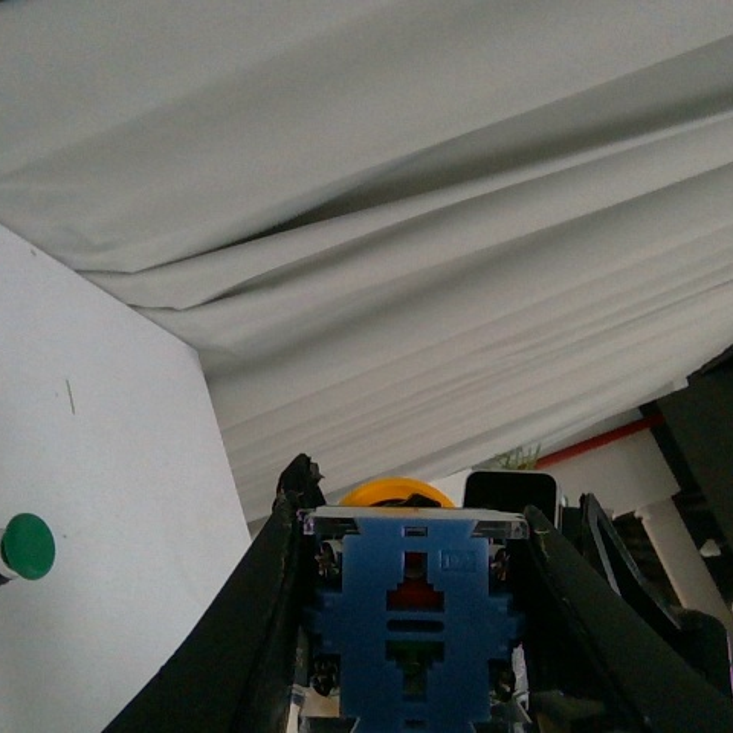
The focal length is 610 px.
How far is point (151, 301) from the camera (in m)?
0.711
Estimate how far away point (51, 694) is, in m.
0.412
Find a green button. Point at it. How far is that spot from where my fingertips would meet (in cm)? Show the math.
Where the fingertips would meet: pixel (398, 504), depth ≈ 10.2 cm
Green button: pixel (28, 538), depth ≈ 34.2 cm
Forward = object depth - fingertip depth = 34.2 - 10.2 = 24.0 cm
Right of the fingertips ≈ -18.8 cm
Down from the fingertips ≈ 7.0 cm
Straight-line distance = √(forward² + right² + down²) = √(24.0² + (-18.8)² + 7.0²) = 31.3 cm
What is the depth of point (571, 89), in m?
0.571
